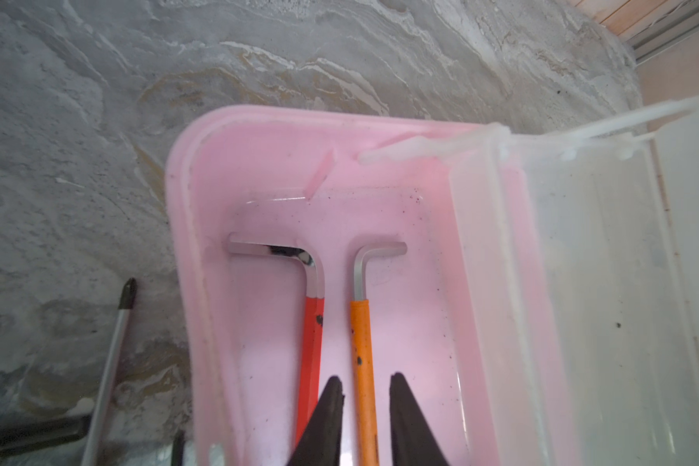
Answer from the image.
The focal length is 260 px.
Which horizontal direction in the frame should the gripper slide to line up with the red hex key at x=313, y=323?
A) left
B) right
A

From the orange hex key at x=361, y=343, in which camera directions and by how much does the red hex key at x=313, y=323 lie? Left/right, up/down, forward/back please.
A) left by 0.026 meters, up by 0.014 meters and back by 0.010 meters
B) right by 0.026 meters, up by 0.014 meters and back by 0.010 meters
A

